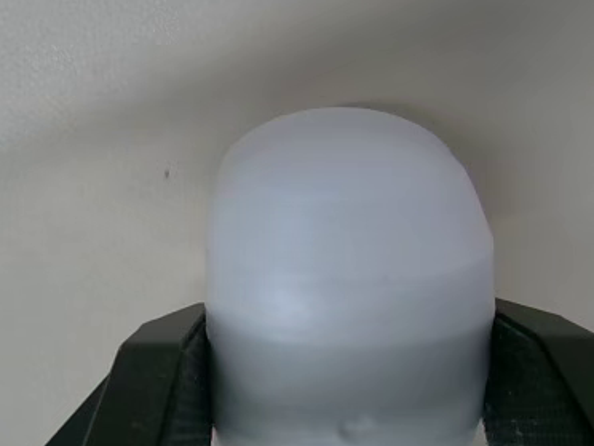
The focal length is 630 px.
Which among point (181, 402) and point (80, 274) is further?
point (80, 274)

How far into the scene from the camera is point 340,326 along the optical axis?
0.243 feet

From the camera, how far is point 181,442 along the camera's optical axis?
0.07 metres

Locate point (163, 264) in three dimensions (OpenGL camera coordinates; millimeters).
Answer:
(-23, -7, -109)

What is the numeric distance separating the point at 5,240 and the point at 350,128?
6.3cm

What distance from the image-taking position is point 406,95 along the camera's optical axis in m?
0.10

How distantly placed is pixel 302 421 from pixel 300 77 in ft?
0.18

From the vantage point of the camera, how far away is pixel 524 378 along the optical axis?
76 mm

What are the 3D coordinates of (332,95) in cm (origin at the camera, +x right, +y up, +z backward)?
(0.6, 2.0, -10.2)

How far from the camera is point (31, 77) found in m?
0.10

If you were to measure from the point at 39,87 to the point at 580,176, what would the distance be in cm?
9.0

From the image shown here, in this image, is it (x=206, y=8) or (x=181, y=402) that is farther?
(x=206, y=8)

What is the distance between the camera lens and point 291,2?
3.91 inches

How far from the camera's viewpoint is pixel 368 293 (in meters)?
0.07

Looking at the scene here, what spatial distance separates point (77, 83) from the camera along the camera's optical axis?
102 mm

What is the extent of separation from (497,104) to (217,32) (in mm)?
46

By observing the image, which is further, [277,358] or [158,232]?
[158,232]

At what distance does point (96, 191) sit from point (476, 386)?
0.07m

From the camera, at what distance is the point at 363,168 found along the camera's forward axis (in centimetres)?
8.2

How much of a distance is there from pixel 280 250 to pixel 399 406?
2.5cm

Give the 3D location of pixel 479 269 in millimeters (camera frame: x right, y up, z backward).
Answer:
(24, -6, -81)
